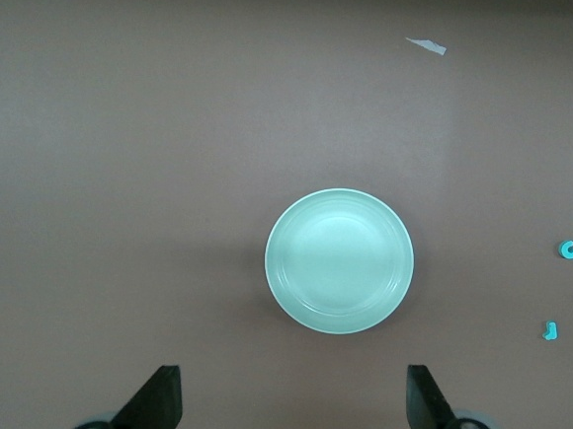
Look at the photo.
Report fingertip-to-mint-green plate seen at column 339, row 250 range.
0.369 m
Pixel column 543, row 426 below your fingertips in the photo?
yes
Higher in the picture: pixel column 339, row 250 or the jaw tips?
pixel column 339, row 250
